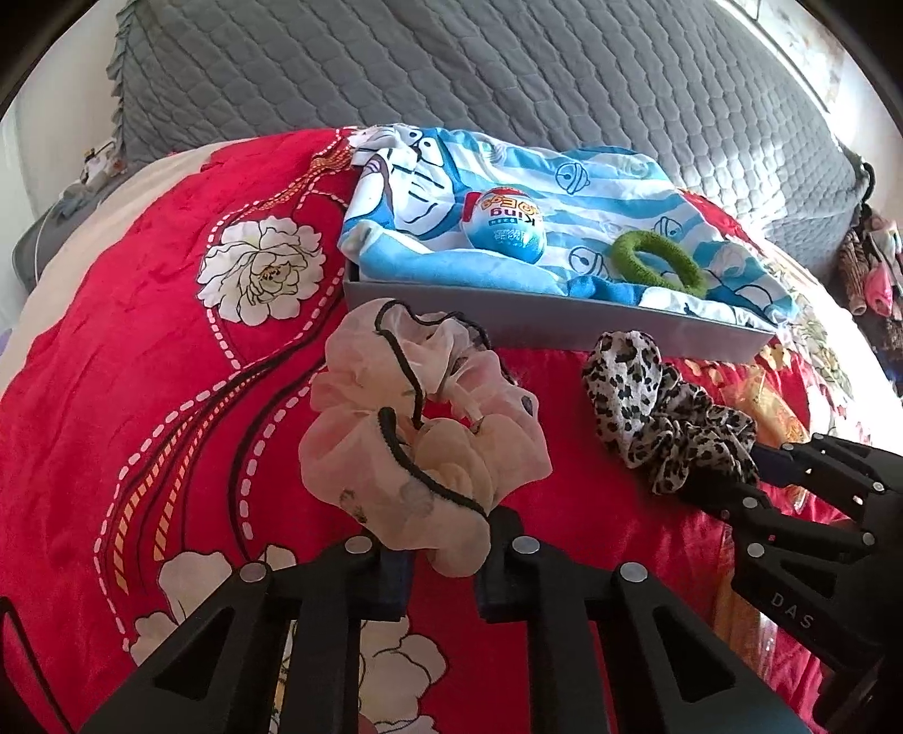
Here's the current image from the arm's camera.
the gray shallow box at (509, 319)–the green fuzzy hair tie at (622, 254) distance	0.13 metres
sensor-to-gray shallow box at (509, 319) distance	0.16 metres
